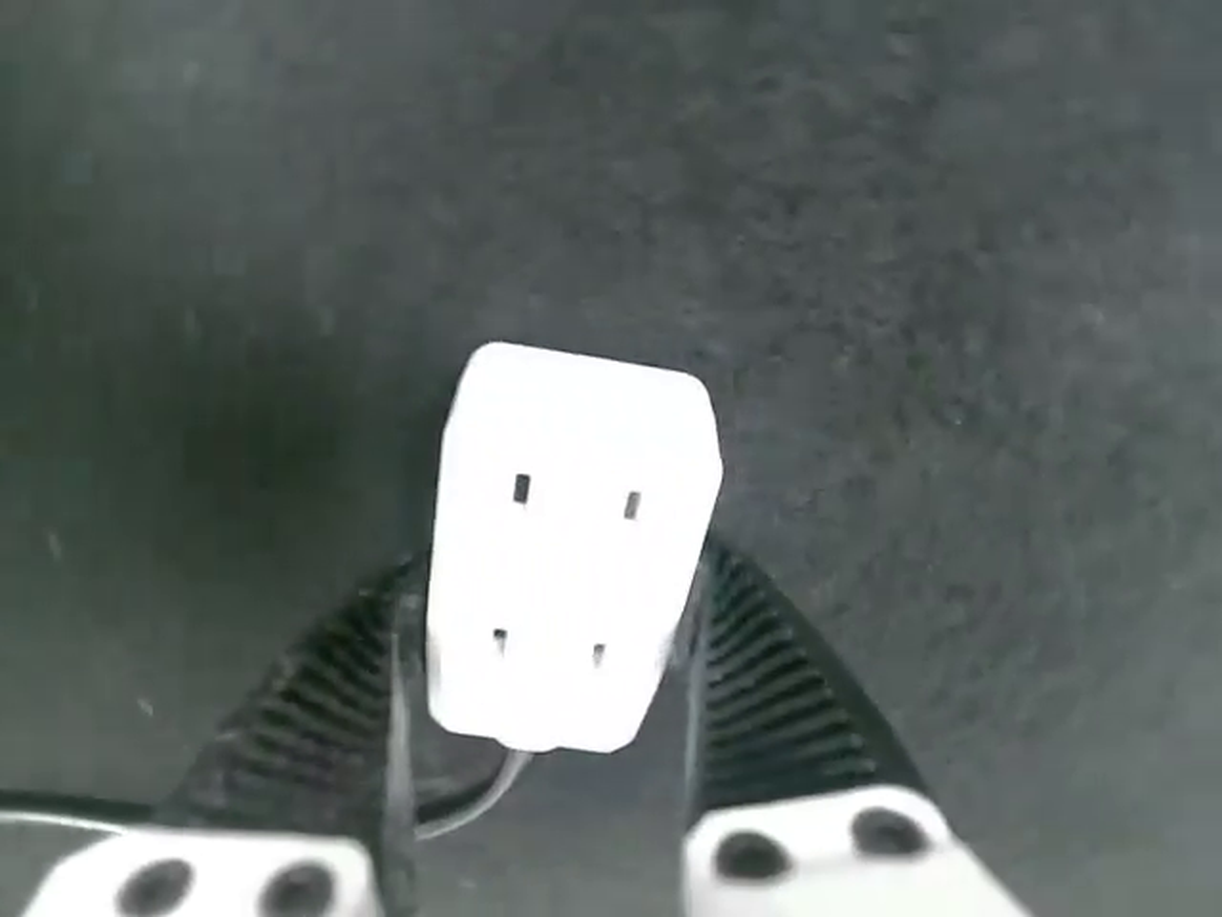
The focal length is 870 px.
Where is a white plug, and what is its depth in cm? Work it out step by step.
Location: (579, 482)
Opposite edges: (433, 532), (691, 575)
Span in pixels = √((691 - 433)² + (575 - 532)²) = 262 px
Real span ≈ 3.1 cm
Depth = focal length × real span / span in pixels = 870 × 3.1 / 262 = 10.3 cm
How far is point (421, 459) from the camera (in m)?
0.112
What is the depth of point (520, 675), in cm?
11.1
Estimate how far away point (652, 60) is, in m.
0.089
